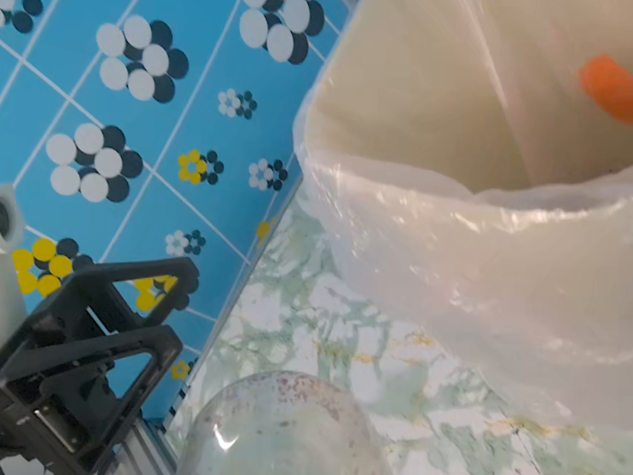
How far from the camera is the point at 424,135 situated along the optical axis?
0.332 meters

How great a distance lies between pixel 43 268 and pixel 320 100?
19.85 inches

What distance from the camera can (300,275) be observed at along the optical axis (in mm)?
624

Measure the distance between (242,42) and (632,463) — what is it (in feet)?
2.133

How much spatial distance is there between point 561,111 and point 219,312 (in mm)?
569

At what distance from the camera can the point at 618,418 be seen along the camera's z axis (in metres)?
0.185

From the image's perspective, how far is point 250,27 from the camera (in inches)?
28.89

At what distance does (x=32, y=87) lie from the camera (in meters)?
0.581

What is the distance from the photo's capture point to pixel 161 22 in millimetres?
659

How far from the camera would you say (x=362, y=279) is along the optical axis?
266 millimetres

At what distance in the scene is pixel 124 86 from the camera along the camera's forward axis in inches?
25.31

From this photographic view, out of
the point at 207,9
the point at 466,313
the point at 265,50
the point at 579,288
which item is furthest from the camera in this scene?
the point at 265,50

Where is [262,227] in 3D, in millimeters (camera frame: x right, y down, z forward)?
(-90, -12, 805)

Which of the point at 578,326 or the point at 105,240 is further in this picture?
the point at 105,240

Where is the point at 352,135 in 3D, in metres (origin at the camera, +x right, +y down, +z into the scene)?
(0.020, -0.054, 0.297)

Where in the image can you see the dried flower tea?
[277,387]

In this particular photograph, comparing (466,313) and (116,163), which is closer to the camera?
(466,313)

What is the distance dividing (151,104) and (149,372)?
50.4 centimetres
